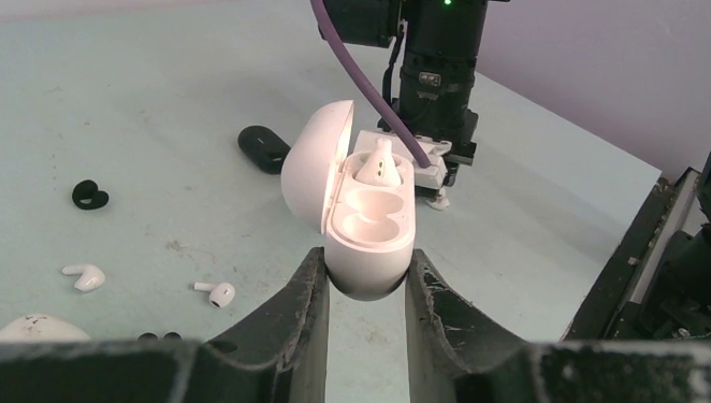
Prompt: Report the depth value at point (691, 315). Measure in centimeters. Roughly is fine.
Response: ~40 centimeters.

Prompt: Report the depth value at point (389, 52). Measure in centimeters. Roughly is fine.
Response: ~77 centimeters.

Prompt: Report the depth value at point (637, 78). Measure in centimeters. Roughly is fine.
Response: ~67 centimeters.

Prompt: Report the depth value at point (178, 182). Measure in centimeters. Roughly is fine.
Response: ~43 centimeters.

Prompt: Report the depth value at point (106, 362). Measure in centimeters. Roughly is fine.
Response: ~3 centimeters.

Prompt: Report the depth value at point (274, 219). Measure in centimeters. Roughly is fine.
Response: ~41 centimeters.

